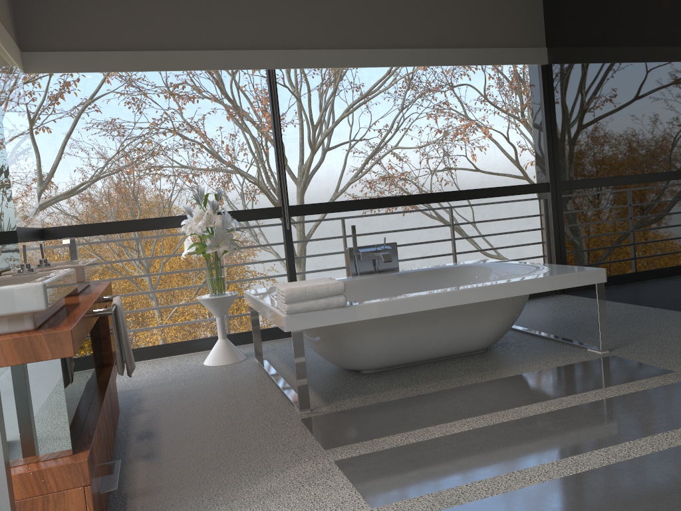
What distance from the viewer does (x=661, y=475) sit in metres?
1.97

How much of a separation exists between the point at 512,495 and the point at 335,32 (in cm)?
399

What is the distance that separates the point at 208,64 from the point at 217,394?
2566mm

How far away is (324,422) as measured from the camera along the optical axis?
2787 millimetres

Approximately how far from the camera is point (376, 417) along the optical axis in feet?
9.15

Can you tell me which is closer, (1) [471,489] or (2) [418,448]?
(1) [471,489]

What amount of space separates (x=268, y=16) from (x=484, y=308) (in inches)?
114

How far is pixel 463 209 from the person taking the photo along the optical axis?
705cm

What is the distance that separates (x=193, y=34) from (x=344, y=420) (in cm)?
324

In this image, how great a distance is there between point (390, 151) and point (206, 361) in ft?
47.6

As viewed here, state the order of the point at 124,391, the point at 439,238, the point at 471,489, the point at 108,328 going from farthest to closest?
the point at 439,238 > the point at 124,391 > the point at 108,328 > the point at 471,489

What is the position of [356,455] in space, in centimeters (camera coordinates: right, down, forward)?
(6, 83, 238)

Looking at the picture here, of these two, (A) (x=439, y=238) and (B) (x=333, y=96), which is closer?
(A) (x=439, y=238)

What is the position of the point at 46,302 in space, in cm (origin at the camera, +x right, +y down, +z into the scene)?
(-89, 16, 178)

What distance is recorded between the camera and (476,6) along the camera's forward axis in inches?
208

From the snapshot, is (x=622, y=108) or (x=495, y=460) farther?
(x=622, y=108)

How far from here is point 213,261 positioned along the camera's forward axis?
13.7ft

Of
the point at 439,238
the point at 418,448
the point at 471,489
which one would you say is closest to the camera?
the point at 471,489

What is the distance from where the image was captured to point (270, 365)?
3.91m

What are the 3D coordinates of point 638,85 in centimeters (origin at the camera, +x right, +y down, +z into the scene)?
(230, -127, 456)

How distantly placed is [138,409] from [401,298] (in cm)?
159

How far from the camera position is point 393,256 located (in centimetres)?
455

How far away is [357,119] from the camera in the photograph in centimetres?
676
